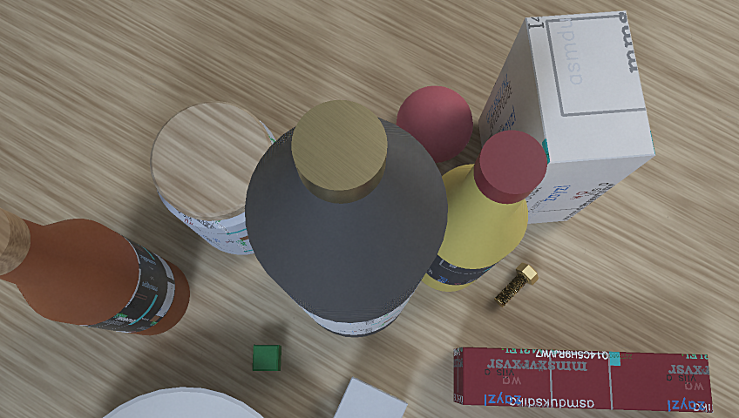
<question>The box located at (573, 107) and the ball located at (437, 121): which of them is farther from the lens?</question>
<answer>The ball.</answer>
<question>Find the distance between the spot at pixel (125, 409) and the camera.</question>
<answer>About 43.1 centimeters.</answer>
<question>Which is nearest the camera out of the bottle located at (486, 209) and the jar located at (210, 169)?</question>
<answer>The bottle.</answer>
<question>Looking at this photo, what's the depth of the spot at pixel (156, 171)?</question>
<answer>About 39.3 centimeters.</answer>
